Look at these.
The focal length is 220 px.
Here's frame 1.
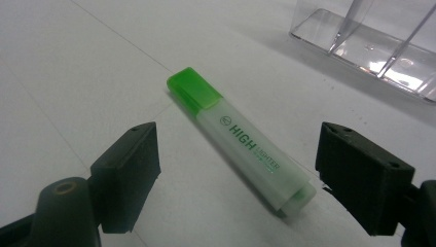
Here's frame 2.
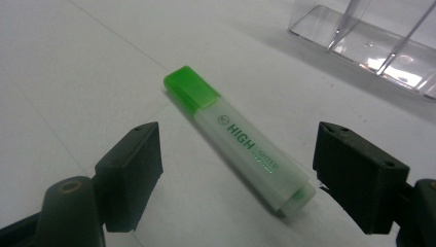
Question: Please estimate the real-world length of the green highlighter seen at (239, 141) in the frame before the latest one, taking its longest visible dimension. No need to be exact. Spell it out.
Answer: Twelve centimetres

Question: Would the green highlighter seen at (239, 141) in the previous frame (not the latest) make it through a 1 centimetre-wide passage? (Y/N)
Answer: N

